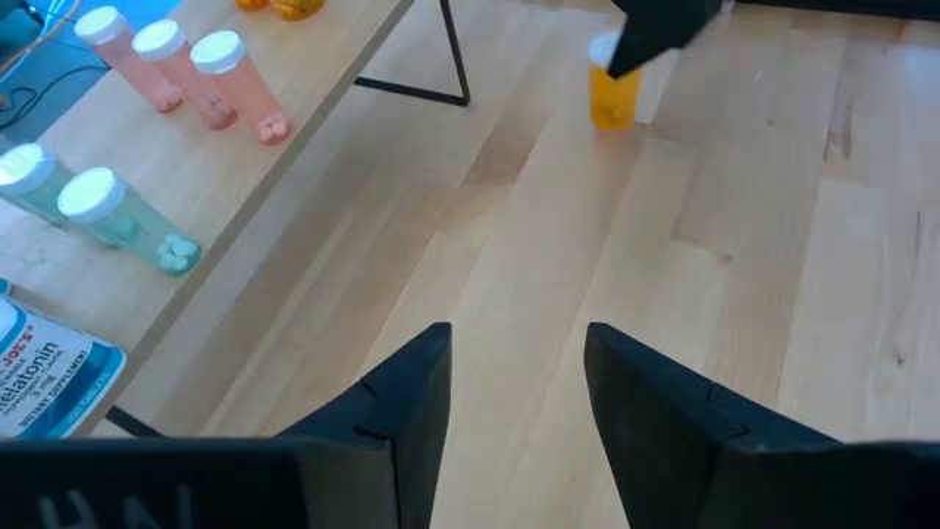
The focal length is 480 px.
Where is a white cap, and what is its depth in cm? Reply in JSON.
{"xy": [93, 193], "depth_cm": 20.7}
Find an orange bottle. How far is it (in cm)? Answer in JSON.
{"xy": [614, 93], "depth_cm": 39.9}
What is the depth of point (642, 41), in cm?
32.5
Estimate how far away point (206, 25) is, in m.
0.37
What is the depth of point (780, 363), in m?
0.32
